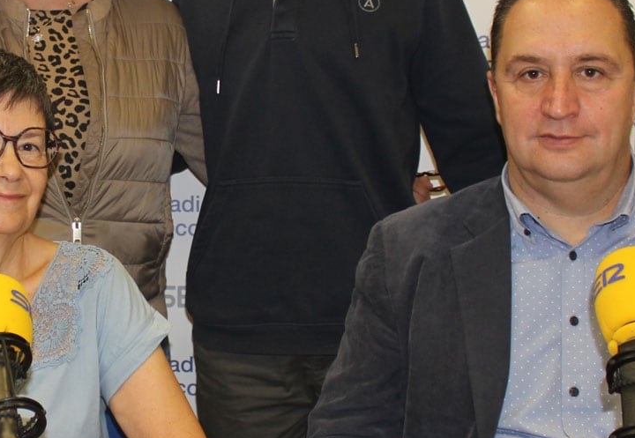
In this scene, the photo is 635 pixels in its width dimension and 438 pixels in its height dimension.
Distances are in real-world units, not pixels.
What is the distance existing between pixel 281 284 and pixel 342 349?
2.41 feet

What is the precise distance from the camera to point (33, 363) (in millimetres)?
2230

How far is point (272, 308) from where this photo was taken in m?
3.12

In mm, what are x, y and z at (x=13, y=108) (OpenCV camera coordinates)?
(-587, -214, 2301)

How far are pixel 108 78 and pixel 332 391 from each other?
1.12 metres

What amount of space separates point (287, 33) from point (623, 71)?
1068 millimetres

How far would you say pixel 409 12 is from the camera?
320 cm

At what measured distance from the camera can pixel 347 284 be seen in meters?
3.13

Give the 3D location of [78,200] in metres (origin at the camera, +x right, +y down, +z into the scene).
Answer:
(-0.60, -0.05, 2.99)

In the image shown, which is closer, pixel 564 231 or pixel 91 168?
pixel 564 231

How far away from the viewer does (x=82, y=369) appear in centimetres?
230

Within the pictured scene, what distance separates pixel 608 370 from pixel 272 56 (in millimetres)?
1797

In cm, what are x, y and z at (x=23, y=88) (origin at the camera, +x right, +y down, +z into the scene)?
(-57, -26, 232)

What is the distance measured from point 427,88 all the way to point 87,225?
0.96 meters

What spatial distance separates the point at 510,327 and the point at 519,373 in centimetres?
9

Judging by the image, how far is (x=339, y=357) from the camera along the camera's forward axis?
2.38 meters

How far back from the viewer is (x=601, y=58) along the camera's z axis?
7.51 feet

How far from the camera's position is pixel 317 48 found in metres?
3.14

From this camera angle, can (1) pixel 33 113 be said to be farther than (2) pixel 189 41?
No

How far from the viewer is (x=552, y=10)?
2.30 metres

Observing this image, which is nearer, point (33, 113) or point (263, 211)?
point (33, 113)
